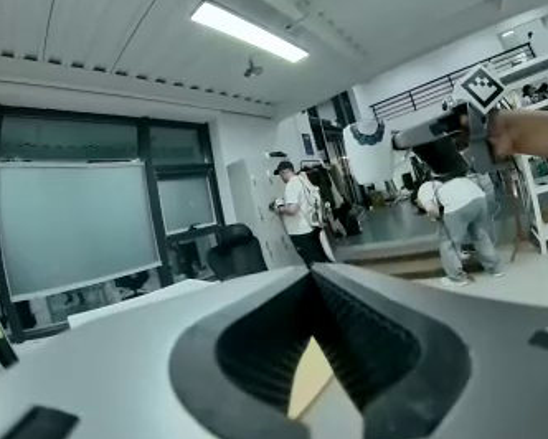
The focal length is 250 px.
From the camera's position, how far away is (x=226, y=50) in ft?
7.441

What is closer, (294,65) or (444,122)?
(444,122)

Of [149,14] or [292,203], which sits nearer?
[149,14]

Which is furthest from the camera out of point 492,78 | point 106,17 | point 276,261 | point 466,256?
point 276,261

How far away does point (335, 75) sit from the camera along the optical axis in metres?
3.182

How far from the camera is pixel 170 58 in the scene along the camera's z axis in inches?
87.69

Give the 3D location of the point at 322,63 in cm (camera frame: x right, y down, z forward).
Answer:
(63.1, -210.5, 287.0)

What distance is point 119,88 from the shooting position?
2.349m

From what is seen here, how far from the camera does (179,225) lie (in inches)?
129.85

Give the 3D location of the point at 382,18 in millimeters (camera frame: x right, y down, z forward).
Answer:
(1174, -2176, 1962)

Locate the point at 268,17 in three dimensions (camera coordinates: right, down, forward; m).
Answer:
(-0.119, -1.852, 1.813)

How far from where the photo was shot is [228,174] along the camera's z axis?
3445 millimetres

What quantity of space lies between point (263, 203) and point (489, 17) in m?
3.831

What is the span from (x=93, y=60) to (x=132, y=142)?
115.7cm

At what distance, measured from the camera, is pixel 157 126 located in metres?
3.145

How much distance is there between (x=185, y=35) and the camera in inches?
74.86

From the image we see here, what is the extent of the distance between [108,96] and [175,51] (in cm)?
90.2

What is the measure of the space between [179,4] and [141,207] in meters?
2.277

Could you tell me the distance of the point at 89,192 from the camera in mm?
2526

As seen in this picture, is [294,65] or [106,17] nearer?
[106,17]

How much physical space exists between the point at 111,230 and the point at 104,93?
1.488 meters

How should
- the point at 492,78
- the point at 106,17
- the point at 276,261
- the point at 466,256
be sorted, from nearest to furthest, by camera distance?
the point at 492,78 → the point at 106,17 → the point at 466,256 → the point at 276,261

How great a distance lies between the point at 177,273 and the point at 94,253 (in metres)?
1.005
